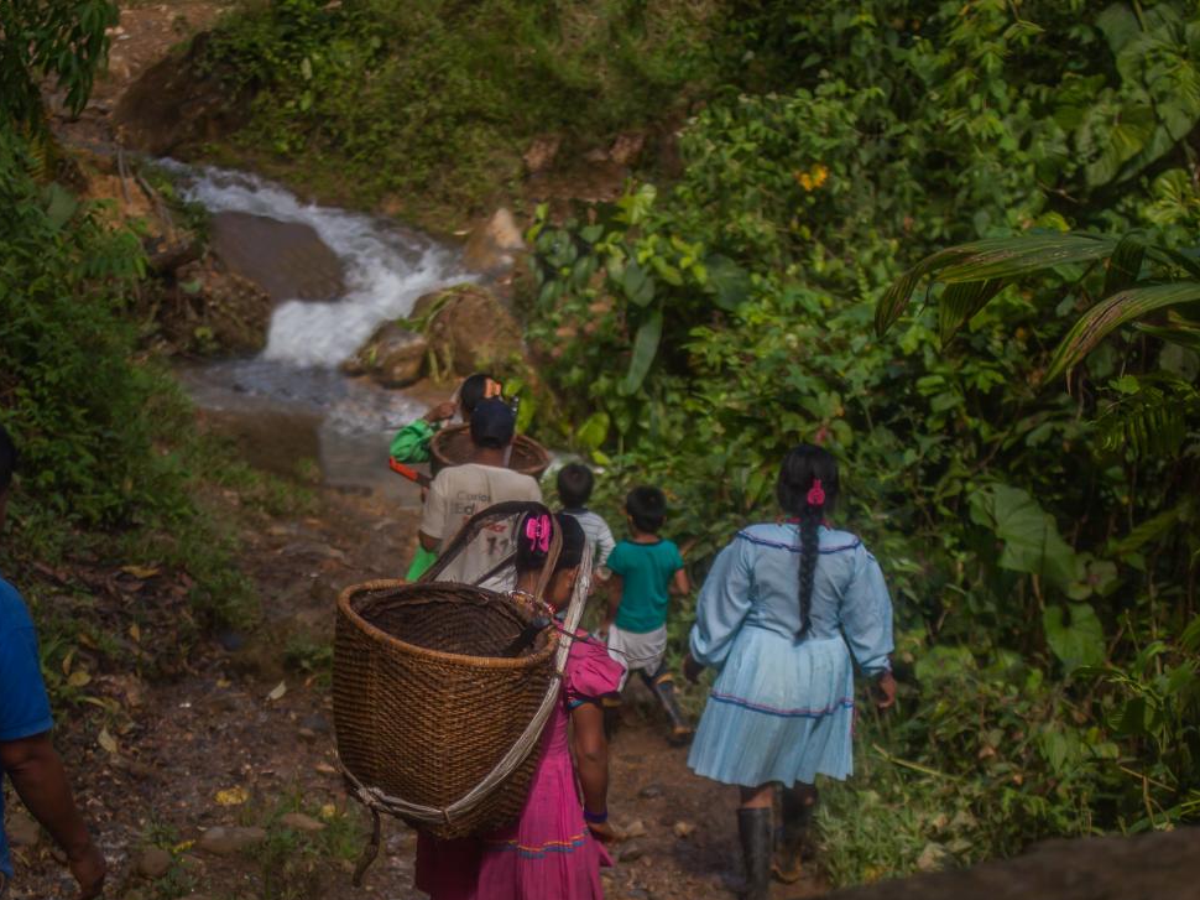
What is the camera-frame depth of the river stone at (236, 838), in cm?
595.7
